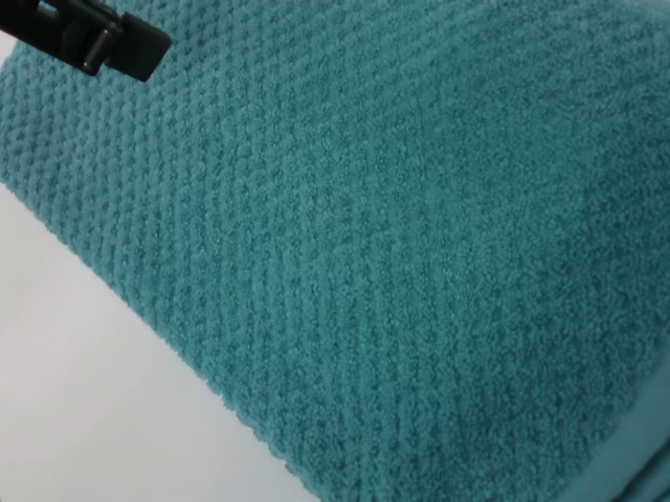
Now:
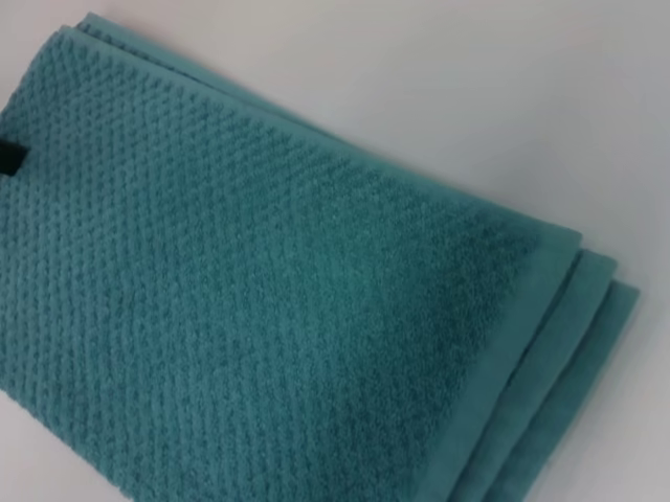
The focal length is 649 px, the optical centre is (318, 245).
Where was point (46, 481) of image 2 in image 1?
[119, 363]
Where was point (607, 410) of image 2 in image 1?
out of view
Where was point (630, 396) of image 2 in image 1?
out of view
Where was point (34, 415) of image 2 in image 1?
[110, 285]
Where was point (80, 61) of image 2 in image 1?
out of view
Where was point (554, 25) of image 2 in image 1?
out of view
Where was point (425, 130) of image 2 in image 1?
out of view
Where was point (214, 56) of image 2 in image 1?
out of view
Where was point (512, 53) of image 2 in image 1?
out of view
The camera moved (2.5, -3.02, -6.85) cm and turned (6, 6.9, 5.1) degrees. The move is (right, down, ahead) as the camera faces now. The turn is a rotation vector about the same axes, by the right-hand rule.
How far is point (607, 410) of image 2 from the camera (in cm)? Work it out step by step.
In image 1: out of view, so can't triangulate
Depth by eye ≈ 25.8 cm
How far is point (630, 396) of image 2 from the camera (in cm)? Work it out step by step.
In image 1: out of view, so can't triangulate
Depth by eye ≈ 25.7 cm
